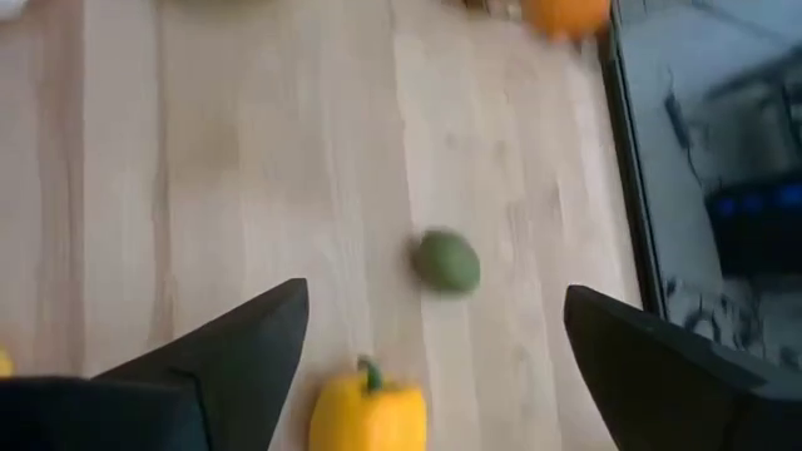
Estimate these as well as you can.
For the TCP to aim directly at the yellow pepper, the required in-plane correction is 33 millimetres left and 137 millimetres down.
In the pointing direction, the distance still to close between the jaws and the small green fruit is 198 millimetres.
The yellow pepper lies ahead of the gripper tips, along the gripper axis, by 98 millimetres.
